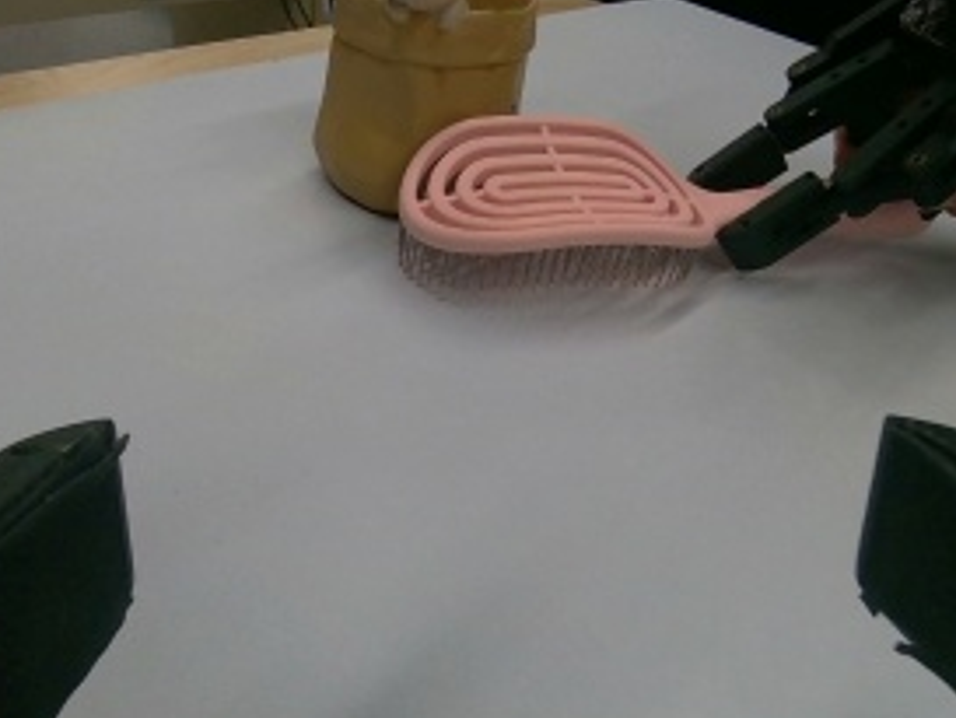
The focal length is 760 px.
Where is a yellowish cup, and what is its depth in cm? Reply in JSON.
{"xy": [414, 92], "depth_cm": 27.4}
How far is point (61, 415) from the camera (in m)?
0.208
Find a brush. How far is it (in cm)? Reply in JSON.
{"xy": [555, 197], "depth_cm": 26.7}
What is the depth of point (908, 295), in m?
0.307
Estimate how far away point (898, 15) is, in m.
0.286
